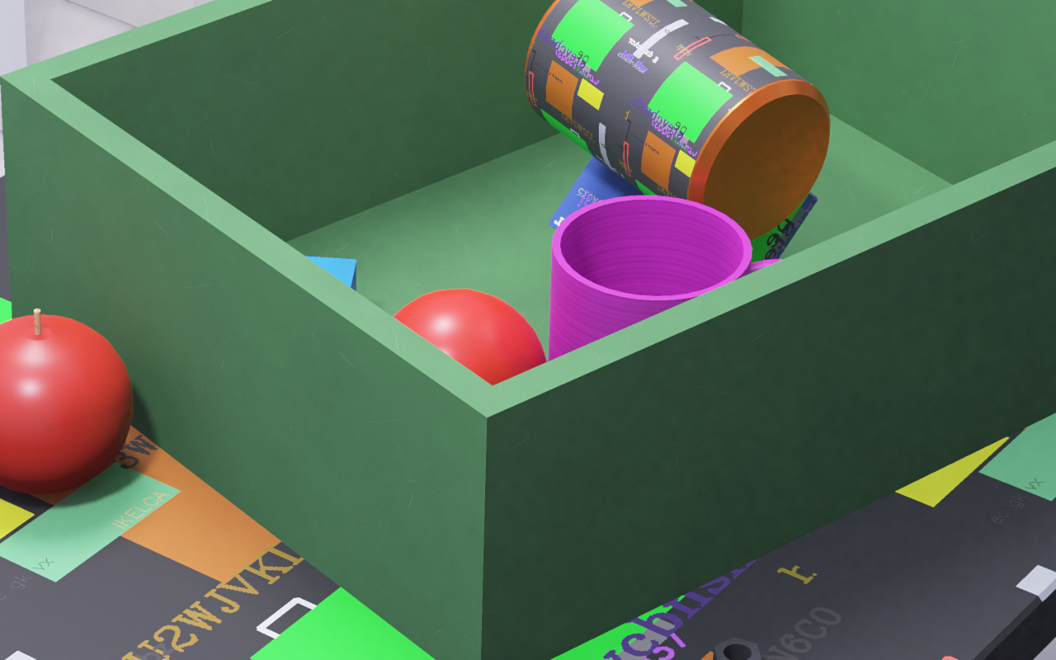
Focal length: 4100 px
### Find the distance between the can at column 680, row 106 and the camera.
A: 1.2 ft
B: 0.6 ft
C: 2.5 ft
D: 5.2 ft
D

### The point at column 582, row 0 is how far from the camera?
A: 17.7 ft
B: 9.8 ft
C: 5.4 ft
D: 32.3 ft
C

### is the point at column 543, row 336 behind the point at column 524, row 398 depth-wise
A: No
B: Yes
B

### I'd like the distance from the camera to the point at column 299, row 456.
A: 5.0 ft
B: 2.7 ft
A

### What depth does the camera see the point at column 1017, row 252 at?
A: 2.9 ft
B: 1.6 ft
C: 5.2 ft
C

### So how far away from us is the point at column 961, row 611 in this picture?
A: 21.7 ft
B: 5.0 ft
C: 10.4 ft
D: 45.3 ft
B

